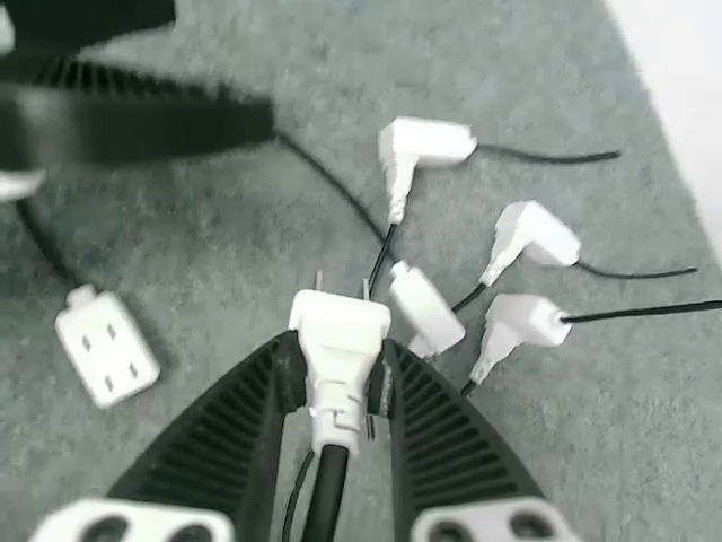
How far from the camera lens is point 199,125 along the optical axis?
0.11 m

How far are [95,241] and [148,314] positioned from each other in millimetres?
46

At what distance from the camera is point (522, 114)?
0.35 metres

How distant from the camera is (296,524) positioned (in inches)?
11.39

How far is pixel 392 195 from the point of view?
0.984 feet

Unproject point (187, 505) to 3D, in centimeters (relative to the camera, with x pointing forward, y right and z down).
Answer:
(7.8, -2.8, 3.6)

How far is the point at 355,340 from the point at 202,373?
0.575 ft

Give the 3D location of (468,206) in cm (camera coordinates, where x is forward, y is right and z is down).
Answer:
(33.4, 6.4, -4.3)

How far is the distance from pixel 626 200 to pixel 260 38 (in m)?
0.28

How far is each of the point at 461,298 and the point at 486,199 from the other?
0.225 ft

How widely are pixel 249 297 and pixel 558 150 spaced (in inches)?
9.23

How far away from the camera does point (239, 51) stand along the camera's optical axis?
0.29 metres

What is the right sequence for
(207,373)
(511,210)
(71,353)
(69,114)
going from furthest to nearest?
(511,210) > (207,373) > (71,353) > (69,114)

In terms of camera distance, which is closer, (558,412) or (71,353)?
(71,353)

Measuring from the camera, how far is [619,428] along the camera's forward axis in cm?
36.7

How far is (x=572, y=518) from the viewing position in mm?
351

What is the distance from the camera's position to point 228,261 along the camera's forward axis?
0.931 ft

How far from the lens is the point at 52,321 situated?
25.6 cm

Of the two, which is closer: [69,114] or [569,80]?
[69,114]

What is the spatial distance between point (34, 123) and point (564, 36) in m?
0.36

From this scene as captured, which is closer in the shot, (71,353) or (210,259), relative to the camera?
(71,353)

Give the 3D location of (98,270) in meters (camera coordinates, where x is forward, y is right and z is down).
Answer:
(0.264, -0.140, 0.000)

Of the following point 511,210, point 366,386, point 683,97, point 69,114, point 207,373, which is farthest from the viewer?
point 683,97
